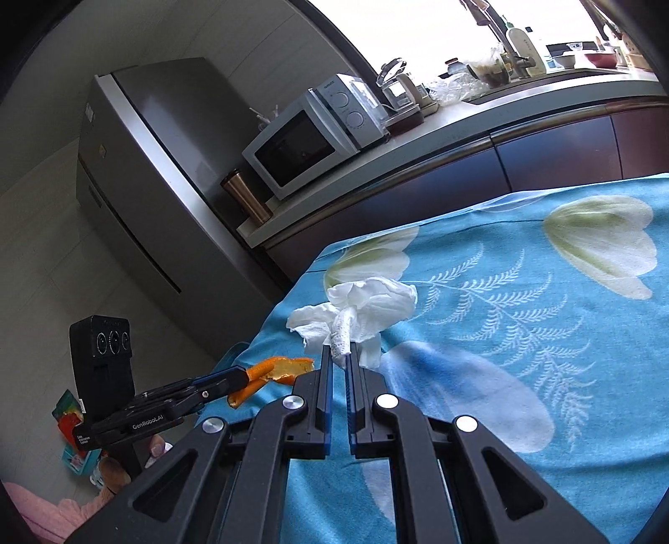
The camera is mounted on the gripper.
Query: If you measured from the camera, how much farther would the surface at 251,204 be than the surface at 273,385?
Options: 0.999 m | 0.486 m
Result: 0.486 m
Query: In this picture, how far from the camera is the surface at 204,355?
Options: 0.760 m | 1.471 m | 0.393 m | 2.844 m
Result: 1.471 m
Query: Which is farther away in this picture, the surface at 537,180 or the surface at 158,234?
Options: the surface at 537,180 | the surface at 158,234
Result: the surface at 158,234
Query: What's the distance to the surface at 396,156 from the camera position?
Options: 0.487 m | 0.980 m
Result: 0.487 m
Query: Is distance camera to the surface at 511,378 smaller than 0.3 m?
Options: Yes | No
Result: Yes
